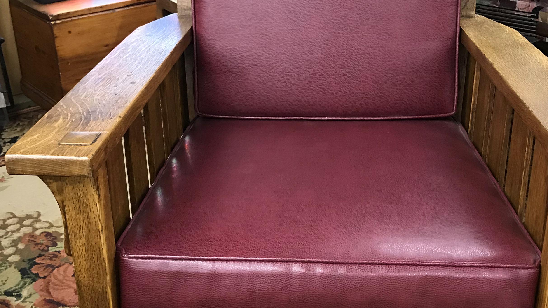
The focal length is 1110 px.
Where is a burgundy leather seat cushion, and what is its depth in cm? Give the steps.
Location: (325, 236)
Edges: (124, 233), (530, 239)
Size in pixels = √((530 − 124)² + (239 − 233)²) = 406 px
Actual size ≈ 57.6 cm
Distance from the camera = focal length × actual size / size in pixels = 1110 × 57.6 / 406 = 157.5 cm
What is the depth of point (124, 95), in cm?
161.1
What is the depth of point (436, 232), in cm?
158.5
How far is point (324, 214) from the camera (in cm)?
162.0
